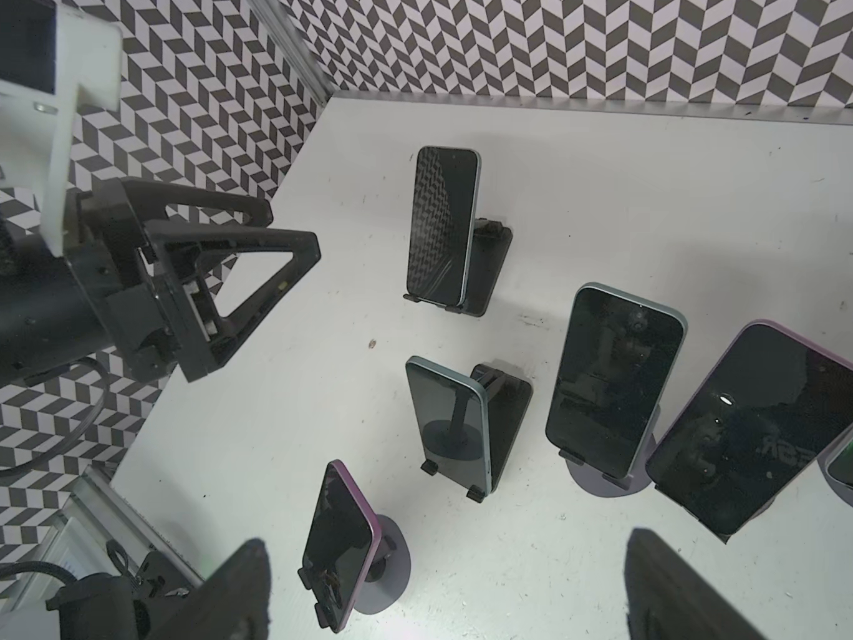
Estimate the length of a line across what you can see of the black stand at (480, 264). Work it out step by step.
True size ≈ 11.5 cm
Edges: (463, 313), (497, 221)
Size in the image = √((497 - 463)² + (313 - 221)²) = 98 px
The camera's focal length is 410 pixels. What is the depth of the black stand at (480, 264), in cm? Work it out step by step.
Depth = focal length · true size / size in the image = 410 · 11.5 / 98 = 48.1 cm
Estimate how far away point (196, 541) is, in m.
0.523
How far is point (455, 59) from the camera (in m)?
0.586
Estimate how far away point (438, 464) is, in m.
0.403
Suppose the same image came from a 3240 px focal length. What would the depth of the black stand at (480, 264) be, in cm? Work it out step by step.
Depth = focal length · true size / size in the image = 3240 · 11.5 / 98 = 380.2 cm
